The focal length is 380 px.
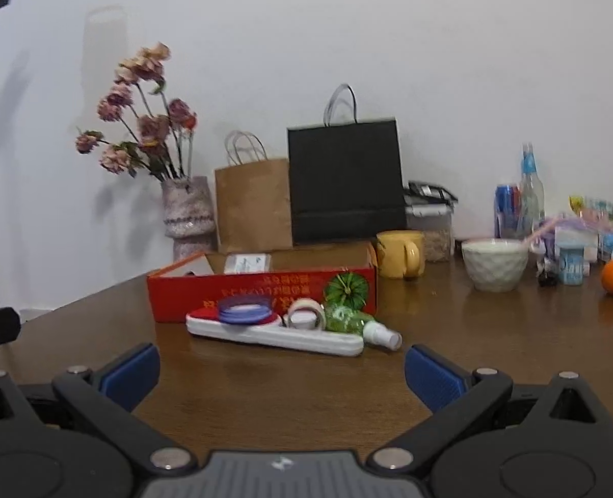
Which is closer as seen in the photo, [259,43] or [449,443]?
[449,443]

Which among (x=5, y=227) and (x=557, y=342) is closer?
(x=557, y=342)

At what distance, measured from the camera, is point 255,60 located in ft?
3.071

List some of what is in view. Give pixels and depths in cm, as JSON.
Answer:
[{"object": "tape roll", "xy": [306, 314], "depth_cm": 44.0}, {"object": "yellow mug", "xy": [400, 253], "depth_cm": 70.0}, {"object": "green spray bottle", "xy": [360, 324], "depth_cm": 40.9}]

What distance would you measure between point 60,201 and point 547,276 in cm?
140.8

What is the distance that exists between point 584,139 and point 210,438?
109.3 cm

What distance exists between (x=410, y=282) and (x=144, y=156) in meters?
0.726

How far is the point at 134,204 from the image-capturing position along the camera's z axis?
1067 mm

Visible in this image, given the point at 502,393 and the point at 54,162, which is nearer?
the point at 502,393

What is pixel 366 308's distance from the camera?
493 millimetres

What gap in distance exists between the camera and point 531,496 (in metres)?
0.041

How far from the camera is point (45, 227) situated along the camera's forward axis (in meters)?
1.150

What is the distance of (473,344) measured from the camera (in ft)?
1.238

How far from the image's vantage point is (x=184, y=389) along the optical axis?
0.330 meters

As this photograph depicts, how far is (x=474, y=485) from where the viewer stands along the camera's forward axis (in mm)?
46

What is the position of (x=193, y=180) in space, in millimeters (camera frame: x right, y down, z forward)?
(-280, -171, 907)

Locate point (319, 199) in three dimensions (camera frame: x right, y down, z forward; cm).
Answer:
(3.0, -11.2, 85.4)

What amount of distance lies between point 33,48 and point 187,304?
4.503 feet
